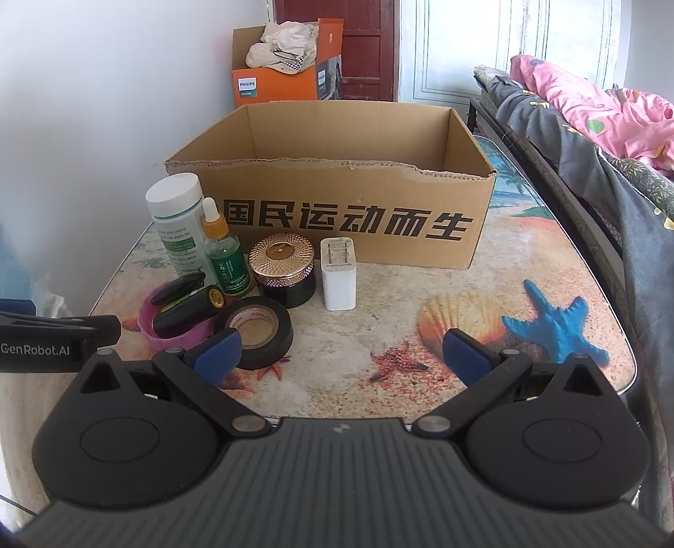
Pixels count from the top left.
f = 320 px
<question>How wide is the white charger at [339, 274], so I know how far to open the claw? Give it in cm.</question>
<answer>Best guess: 2.7 cm.</answer>
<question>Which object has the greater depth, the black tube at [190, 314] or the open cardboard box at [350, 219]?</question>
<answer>The open cardboard box is further away.</answer>
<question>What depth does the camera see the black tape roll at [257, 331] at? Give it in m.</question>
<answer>Somewhere near 0.253 m.</answer>
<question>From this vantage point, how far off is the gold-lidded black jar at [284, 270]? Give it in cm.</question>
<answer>The depth is 24.7 cm.</answer>
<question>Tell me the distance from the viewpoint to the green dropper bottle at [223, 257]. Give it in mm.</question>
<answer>The green dropper bottle at [223, 257] sits about 253 mm away.</answer>
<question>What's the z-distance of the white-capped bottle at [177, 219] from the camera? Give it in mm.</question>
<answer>About 235 mm from the camera.</answer>
